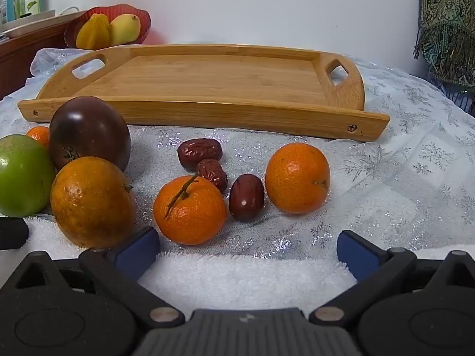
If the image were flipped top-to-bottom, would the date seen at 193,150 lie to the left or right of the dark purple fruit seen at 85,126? right
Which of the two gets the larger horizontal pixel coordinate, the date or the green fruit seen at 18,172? the date
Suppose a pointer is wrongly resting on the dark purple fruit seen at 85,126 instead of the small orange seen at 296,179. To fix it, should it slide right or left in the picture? right
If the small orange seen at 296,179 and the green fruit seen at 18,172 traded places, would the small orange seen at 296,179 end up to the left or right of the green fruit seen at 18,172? left
